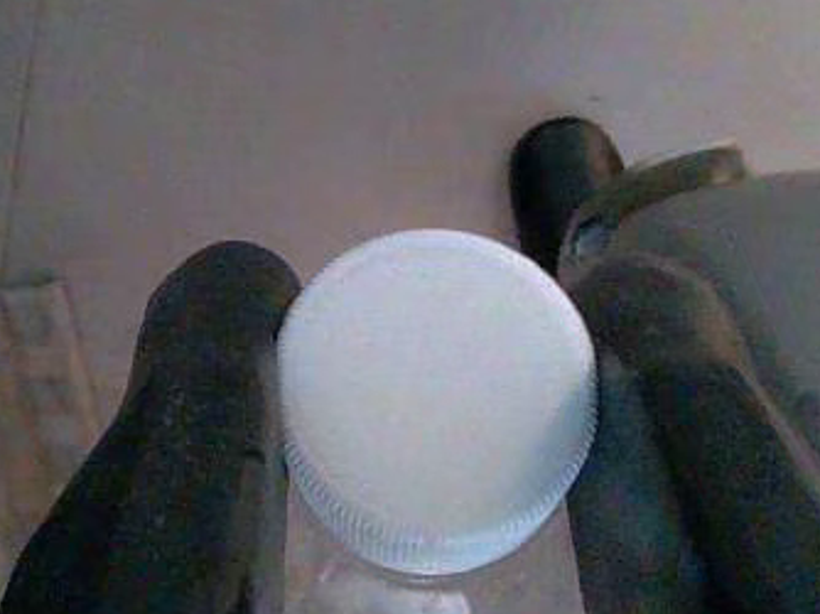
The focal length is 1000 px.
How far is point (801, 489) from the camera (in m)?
0.065
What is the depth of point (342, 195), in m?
0.631
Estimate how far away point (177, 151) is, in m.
0.640
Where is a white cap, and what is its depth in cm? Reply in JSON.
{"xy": [433, 354], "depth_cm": 8.7}
